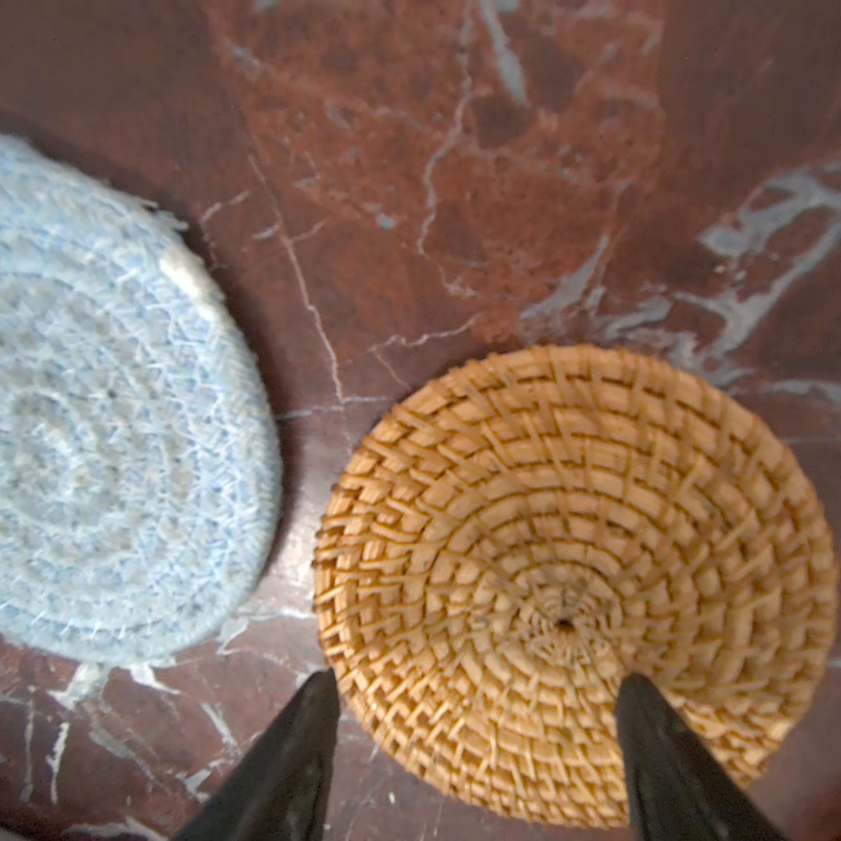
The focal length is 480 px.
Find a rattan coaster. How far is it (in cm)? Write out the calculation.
Pixel: (575, 527)
Edges: (316, 582), (835, 590)
Apparent size = √((835 - 316)² + (590 - 582)²) = 519 px
Physical size ≈ 10.4 cm
Depth = focal length · physical size / apparent size = 480 · 10.4 / 519 = 9.6 cm
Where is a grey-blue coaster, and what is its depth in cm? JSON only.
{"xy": [42, 390], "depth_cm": 9.9}
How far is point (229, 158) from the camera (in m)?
0.089
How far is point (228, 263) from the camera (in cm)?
9.4
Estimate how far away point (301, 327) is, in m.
0.095
